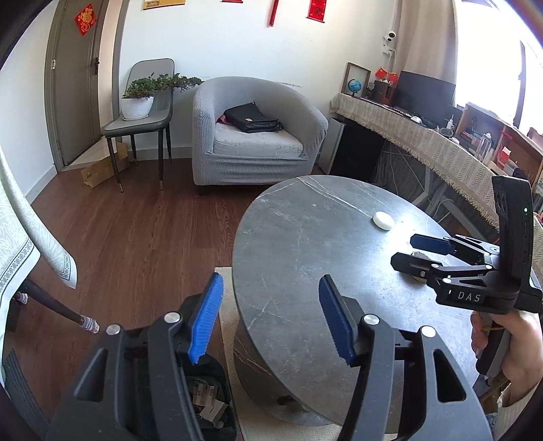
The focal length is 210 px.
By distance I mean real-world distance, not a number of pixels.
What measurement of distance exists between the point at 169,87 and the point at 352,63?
1404mm

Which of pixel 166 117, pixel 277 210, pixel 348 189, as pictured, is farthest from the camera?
pixel 166 117

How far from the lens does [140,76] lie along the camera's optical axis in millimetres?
935

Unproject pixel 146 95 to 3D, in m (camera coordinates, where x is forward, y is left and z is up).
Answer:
(0.827, 0.670, 0.703)

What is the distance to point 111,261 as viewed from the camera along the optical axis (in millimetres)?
722

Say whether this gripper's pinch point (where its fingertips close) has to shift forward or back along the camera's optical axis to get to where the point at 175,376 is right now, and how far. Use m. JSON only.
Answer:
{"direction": "back", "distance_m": 0.083}

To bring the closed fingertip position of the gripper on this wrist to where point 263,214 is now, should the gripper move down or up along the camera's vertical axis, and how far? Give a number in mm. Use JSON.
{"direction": "up", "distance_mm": 49}

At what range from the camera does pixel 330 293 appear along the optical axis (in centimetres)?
10.0

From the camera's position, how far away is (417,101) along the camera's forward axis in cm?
107.1

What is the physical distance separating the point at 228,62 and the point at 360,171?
1381 millimetres

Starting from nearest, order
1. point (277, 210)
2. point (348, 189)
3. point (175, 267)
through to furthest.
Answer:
point (277, 210) → point (348, 189) → point (175, 267)

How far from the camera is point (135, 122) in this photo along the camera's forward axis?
2.973 ft

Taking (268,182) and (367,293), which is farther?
(268,182)

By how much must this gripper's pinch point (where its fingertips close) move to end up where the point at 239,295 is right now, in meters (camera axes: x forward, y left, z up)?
(0.065, 0.030, -0.034)

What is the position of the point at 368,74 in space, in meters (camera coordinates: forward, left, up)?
(1.294, -0.852, 1.298)

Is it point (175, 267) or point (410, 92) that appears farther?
point (410, 92)

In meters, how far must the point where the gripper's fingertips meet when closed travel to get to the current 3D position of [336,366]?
0.113

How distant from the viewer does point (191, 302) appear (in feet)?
0.309

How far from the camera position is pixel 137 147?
4.373 feet

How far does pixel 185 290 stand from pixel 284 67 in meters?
1.559

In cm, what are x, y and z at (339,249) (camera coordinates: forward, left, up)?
(26.8, -9.3, -3.3)

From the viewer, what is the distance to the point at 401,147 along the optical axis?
0.941 m

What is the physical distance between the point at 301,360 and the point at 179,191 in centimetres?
122.1

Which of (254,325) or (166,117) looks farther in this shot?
(166,117)

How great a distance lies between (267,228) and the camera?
0.276 meters

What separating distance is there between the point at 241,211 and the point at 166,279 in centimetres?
54.8

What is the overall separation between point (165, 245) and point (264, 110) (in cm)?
105.4
